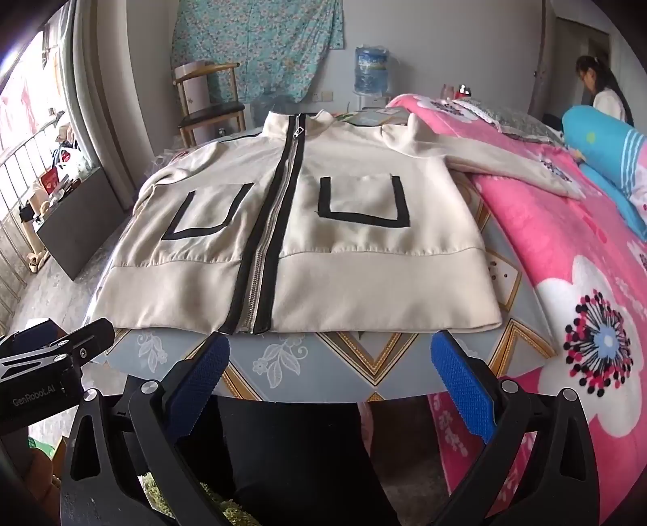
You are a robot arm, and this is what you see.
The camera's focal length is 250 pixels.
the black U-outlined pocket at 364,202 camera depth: 0.292 m.
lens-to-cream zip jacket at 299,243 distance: 0.251 m.
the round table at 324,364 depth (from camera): 0.179 m.
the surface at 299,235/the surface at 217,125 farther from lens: The surface at 217,125.
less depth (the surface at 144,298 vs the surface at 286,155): The surface at 144,298.
